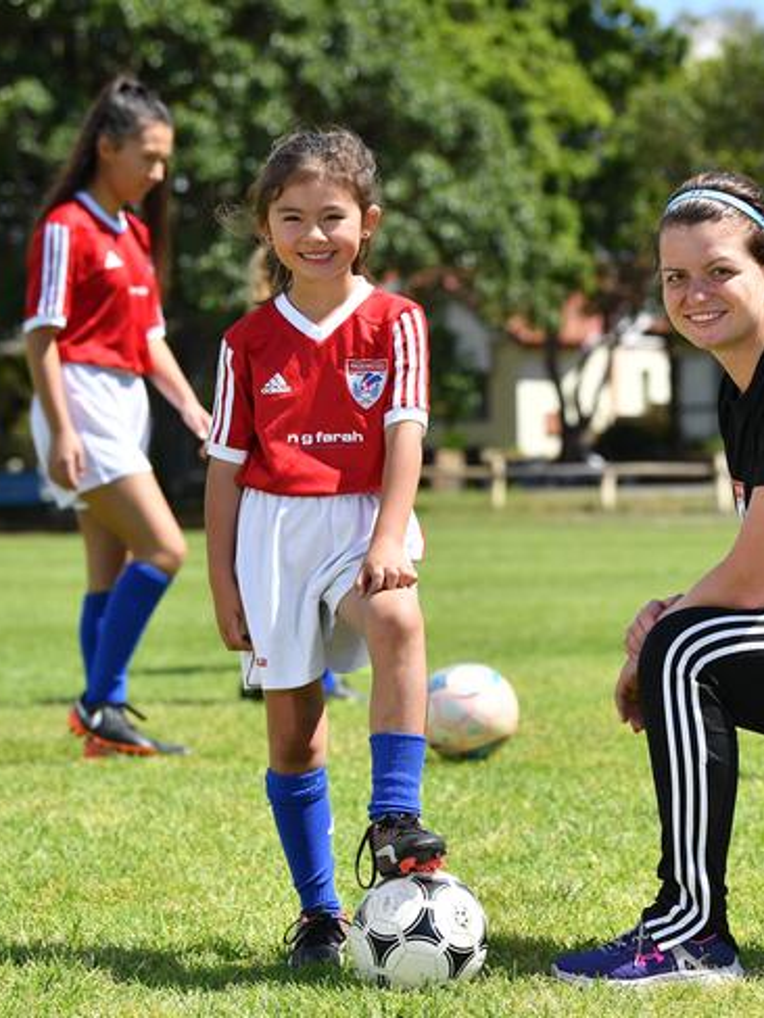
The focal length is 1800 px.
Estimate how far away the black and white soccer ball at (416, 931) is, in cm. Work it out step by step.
Endpoints: (346, 931), (487, 931)
Physical size: about 30.6 cm
Size in the image = 487 - 346 = 141 px
Distance from the camera = focal length * physical size / size in the image = 1800 * 30.6 / 141 = 390.6 cm
